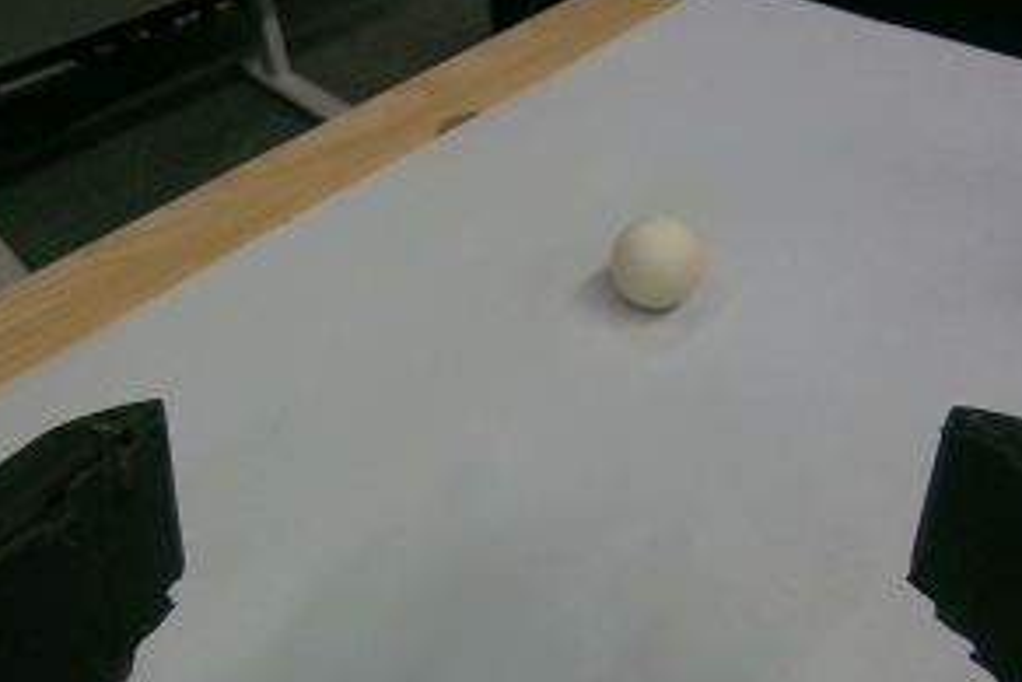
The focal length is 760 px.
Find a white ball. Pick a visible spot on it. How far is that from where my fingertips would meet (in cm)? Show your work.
Where the fingertips would meet: pixel (540, 456), depth ≈ 11.4 cm
White ball: pixel (659, 257), depth ≈ 31.5 cm
Forward = object depth - fingertip depth = 31.5 - 11.4 = 20.1 cm
Right of the fingertips ≈ 6.6 cm
Down from the fingertips ≈ -6.9 cm
Total distance = √(forward² + right² + down²) = √(20.1² + 6.6² + (-6.9)²) = 22.3 cm
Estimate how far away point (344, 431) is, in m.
0.30
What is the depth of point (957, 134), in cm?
41.9
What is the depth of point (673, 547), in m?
0.26
